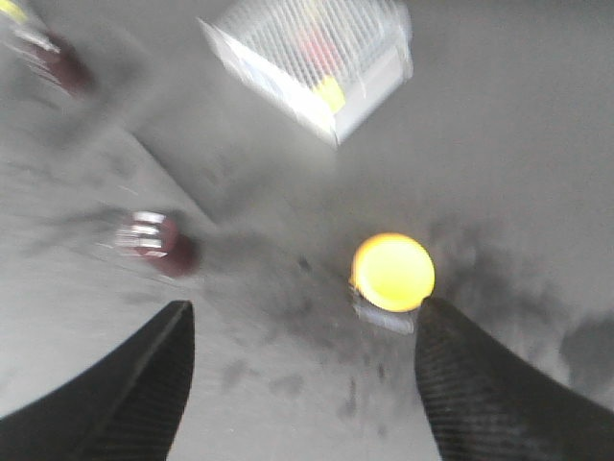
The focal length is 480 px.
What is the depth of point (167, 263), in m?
0.30
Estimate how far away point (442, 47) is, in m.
0.36
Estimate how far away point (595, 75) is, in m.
0.34
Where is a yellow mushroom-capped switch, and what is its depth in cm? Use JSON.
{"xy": [393, 269], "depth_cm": 23.4}
